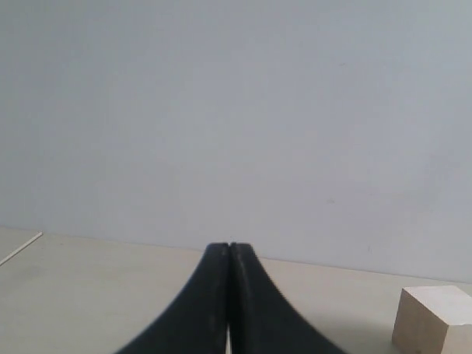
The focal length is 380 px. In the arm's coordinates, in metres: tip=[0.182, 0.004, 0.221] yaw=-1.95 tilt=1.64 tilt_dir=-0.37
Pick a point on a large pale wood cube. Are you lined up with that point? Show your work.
Large pale wood cube: at (436, 326)
Spot straight below the gripper: below the image
Gap right in the image ~ 0.250 m
Gap up in the image ~ 0.260 m
Image right, in the arm's axes = (cos(yaw), sin(yaw)) = (cos(-1.95), sin(-1.95)) = (-0.370, -0.929)
Image up, in the arm's axes = (-sin(yaw), cos(yaw)) = (0.929, -0.370)
Move = gap right * image right + gap up * image up = 0.250 * (-0.370, -0.929) + 0.260 * (0.929, -0.370) = (0.149, -0.328) m
New position = tip + move = (0.182, 0.004) + (0.149, -0.328) = (0.331, -0.324) m
Length of the move = sqrt(0.149**2 + (-0.328)**2) = 0.360 m
Lined up (within 0.02 m)? 0.360 >= 0.02, so no
